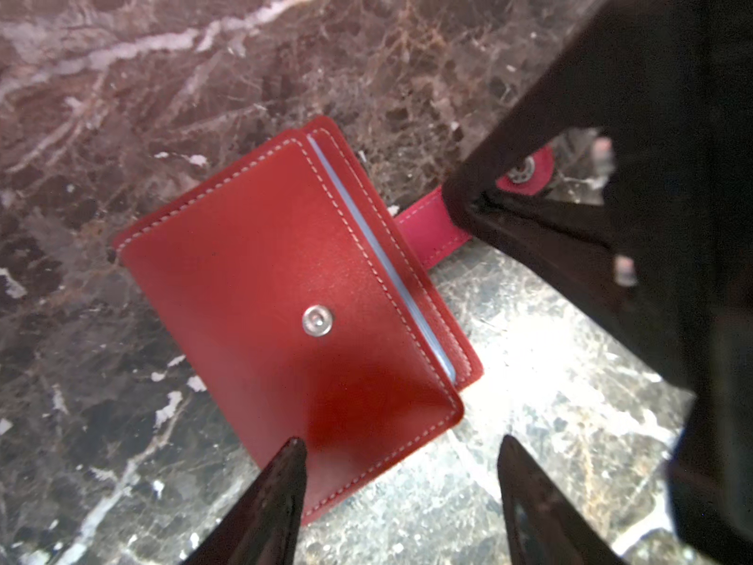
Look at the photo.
Pointing the fingers straight at the red cover at <258, 248> calls for a shift of 44 mm left and 50 mm up.
Relative to the camera, the red cover at <258, 248> sits at a depth of 98 mm.
